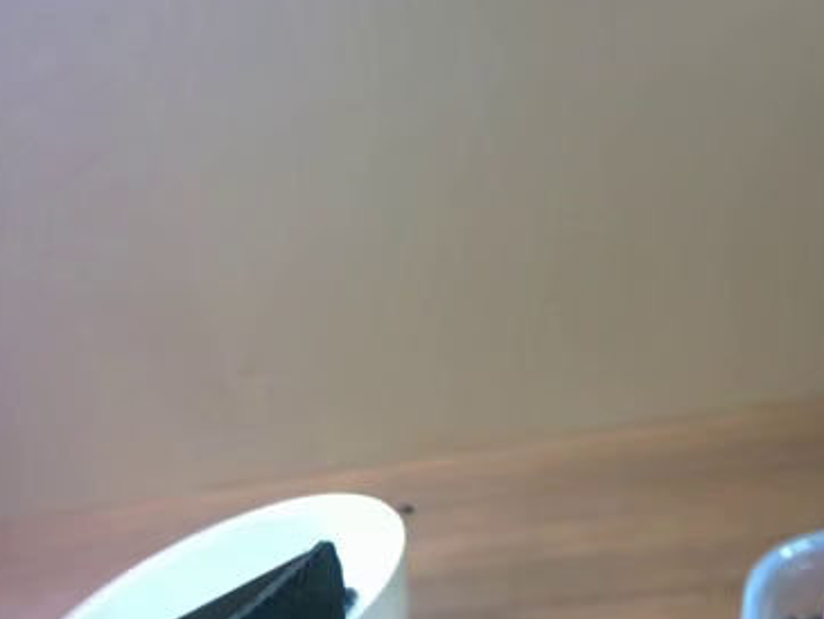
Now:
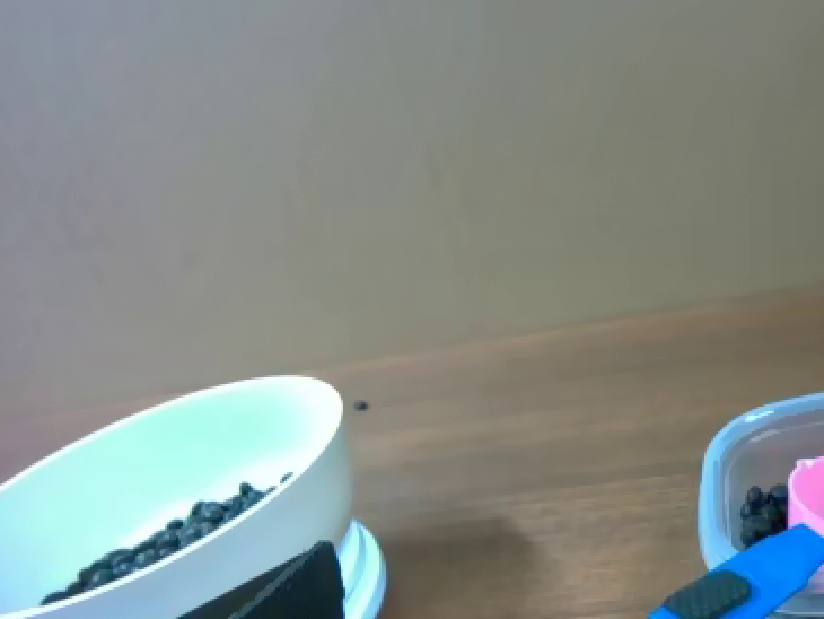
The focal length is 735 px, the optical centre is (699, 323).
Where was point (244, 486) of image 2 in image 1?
hidden
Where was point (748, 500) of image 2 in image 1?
out of view
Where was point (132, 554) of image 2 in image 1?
out of view
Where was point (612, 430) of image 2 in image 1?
[649, 543]
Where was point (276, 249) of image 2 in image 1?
[330, 356]
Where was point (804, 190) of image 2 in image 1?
out of view
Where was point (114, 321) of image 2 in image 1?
[174, 421]
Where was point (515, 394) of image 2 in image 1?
[554, 502]
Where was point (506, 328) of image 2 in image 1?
[544, 432]
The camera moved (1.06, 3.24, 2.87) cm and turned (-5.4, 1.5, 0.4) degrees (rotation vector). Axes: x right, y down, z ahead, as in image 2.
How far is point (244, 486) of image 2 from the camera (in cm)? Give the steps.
In image 1: hidden, so can't triangulate
Estimated depth ≈ 40.0 cm
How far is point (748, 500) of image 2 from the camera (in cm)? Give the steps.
In image 1: out of view, so can't triangulate
Estimated depth ≈ 31.9 cm
